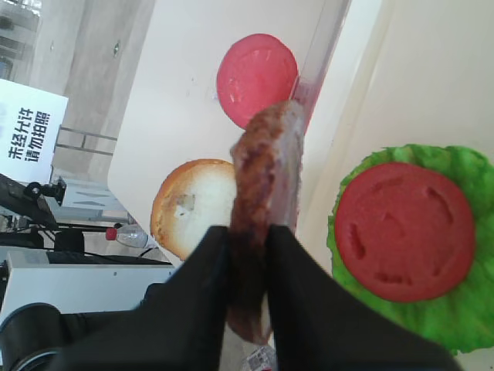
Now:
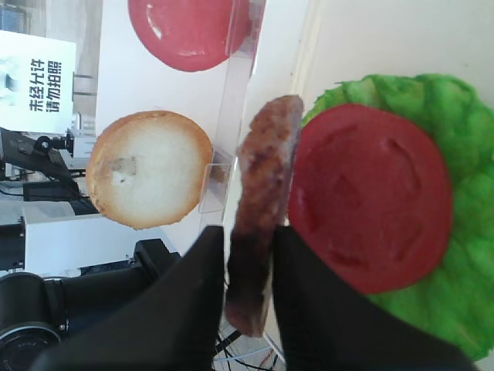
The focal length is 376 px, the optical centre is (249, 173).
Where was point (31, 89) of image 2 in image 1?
[14, 136]
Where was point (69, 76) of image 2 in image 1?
[56, 128]
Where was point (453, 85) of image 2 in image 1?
[472, 155]
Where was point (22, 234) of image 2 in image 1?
[5, 278]
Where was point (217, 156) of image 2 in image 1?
hidden
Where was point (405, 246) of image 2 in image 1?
[441, 264]
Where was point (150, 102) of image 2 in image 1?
[180, 155]
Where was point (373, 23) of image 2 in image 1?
[404, 110]
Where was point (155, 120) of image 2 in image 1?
[214, 166]
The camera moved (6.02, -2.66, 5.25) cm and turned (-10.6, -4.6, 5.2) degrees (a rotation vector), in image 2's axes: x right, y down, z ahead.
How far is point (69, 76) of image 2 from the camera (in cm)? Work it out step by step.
Match in image 1: (56, 128)
Lens distortion: small
Corrected for the turn = (56, 128) rotated by (10.6, 4.6, -5.2) degrees = (80, 75)
Shift in x = 80 - 69 = 11 px
Pixels from centre = 80 - 249 = -169 px
Depth = (focal length * move right - pixels from centre * move ahead) / shift = (376 * 6.02 - (-169) * 5.25) / 11 = (2263.52 - (-887.25)) / 11 = 3150.77 / 11 = 286.4 cm
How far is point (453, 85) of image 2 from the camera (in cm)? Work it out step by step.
Match in image 1: (472, 155)
Lens distortion: small
Corrected for the turn = (472, 155) rotated by (10.6, 4.6, -5.2) degrees = (517, 57)
Shift in x = 517 - 453 = 64 px
Pixels from centre = 517 - 249 = 268 px
Depth = (focal length * move right - pixels from centre * move ahead) / shift = (376 * 6.02 - 268 * 5.25) / 64 = (2263.52 - 1407) / 64 = 856.52 / 64 = 13.4 cm
